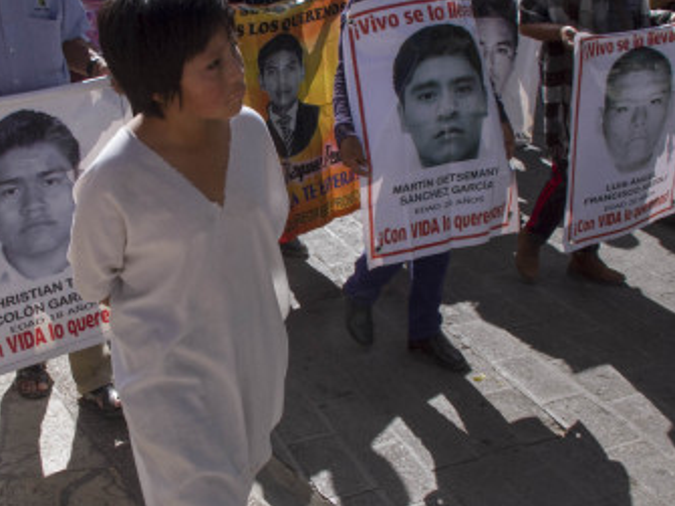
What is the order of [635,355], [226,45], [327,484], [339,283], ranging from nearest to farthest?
[226,45]
[327,484]
[635,355]
[339,283]

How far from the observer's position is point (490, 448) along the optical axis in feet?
11.6

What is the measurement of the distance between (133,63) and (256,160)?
1.28 ft

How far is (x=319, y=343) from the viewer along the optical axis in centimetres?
436

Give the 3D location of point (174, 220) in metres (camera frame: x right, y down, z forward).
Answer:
(-0.37, -0.07, 2.12)

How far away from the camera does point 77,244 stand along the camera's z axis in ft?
7.04

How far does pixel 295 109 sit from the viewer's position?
15.4 ft

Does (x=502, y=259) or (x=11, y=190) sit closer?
(x=11, y=190)

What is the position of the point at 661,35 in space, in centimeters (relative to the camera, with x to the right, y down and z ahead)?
(144, -97, 438)

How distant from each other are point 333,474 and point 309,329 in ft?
3.88

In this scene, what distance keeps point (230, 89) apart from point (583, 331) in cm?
279

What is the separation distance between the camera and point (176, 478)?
88.8 inches

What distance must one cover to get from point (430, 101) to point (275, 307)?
1.78m

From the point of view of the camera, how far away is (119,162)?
82.5 inches

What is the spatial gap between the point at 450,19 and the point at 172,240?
2108 millimetres

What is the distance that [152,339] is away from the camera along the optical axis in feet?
7.21

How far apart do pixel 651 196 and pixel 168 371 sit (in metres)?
3.08

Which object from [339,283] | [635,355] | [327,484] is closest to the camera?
[327,484]

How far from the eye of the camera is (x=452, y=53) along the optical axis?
3.89 metres

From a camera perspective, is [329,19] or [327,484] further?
[329,19]

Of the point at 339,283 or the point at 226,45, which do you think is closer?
the point at 226,45

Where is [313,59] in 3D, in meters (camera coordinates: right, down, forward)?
(-0.12, -0.96, 4.71)

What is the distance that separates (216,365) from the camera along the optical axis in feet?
7.34
